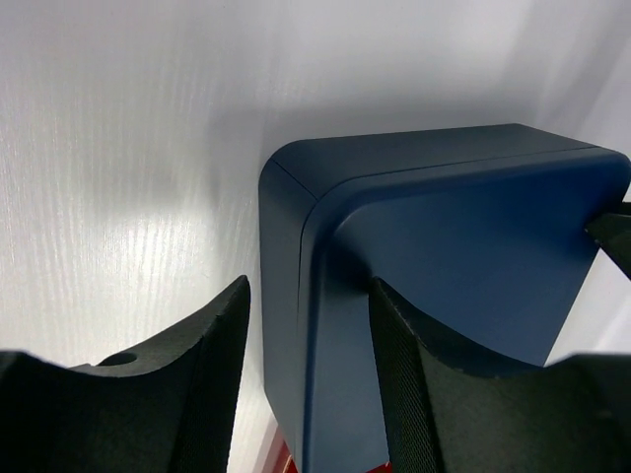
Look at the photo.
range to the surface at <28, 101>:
12.9 cm
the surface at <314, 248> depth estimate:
13.5 cm
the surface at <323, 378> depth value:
16.5 cm
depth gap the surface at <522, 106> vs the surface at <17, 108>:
10.0 cm
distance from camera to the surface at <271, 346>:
20.6 cm
